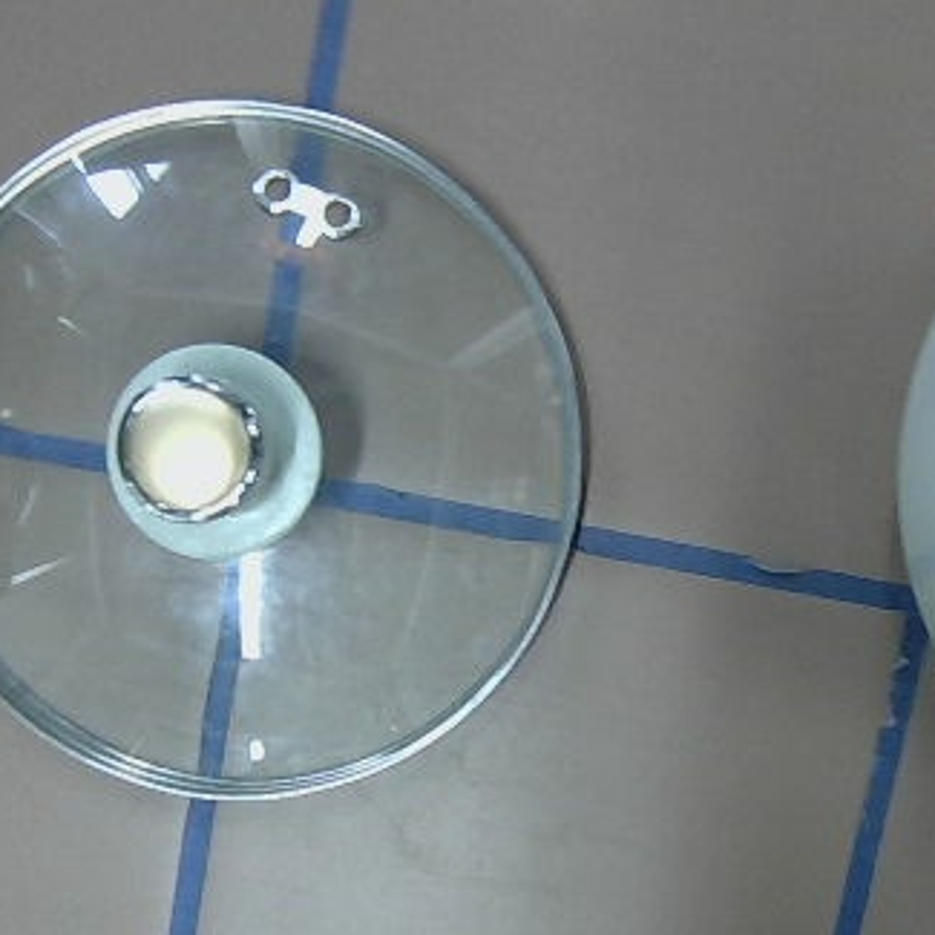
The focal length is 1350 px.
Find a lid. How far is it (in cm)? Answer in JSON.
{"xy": [237, 409], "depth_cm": 40.8}
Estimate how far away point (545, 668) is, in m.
0.48
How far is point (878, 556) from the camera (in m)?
0.47
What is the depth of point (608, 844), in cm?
48.4
